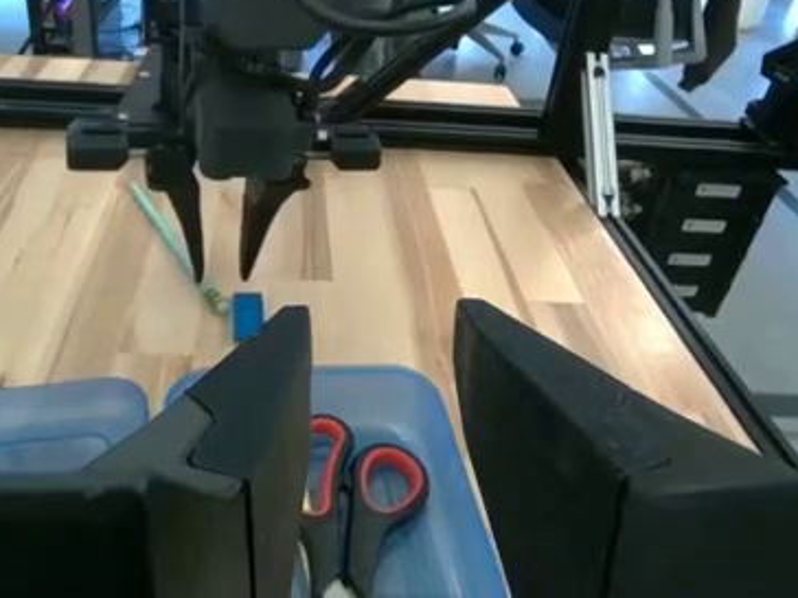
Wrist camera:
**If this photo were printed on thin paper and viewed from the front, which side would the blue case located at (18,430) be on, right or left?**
left

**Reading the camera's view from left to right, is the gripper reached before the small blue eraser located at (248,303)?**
no

